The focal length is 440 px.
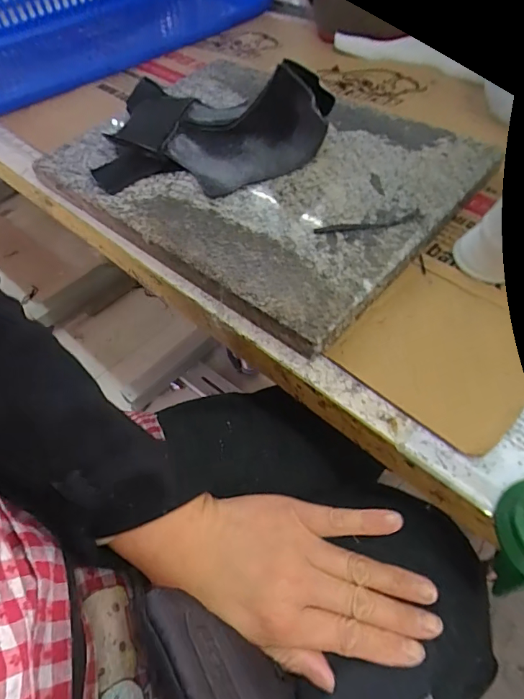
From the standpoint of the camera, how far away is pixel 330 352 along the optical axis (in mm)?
334

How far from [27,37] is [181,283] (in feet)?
2.275

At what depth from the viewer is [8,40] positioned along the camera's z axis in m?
0.762

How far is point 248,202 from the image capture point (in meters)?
0.412

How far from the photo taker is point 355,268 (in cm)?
35.0

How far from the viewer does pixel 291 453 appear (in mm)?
416

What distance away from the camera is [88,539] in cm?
26.4

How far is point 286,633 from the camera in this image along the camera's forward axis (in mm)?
251

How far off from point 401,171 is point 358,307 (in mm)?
171

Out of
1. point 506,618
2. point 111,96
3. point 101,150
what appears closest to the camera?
point 101,150

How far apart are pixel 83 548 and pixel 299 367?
18.5 centimetres

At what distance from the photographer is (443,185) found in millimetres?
402

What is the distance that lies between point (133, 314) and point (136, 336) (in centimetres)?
10.3

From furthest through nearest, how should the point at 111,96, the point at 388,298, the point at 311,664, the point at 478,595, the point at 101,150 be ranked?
the point at 111,96
the point at 101,150
the point at 388,298
the point at 478,595
the point at 311,664

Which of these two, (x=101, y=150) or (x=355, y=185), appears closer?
(x=355, y=185)

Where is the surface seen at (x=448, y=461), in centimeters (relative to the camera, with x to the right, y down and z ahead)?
(11.9, 7.1, 28.0)

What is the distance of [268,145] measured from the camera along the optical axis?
17.80 inches

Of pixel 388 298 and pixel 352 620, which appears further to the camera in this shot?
pixel 388 298

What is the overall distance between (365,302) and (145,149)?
0.283 m

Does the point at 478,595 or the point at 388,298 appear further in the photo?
the point at 388,298

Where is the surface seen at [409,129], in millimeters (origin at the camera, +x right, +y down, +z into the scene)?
(155, -230, 462)

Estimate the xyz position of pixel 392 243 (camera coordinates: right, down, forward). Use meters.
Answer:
(0.107, -0.087, 0.363)

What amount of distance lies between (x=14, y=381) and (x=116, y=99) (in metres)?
0.525
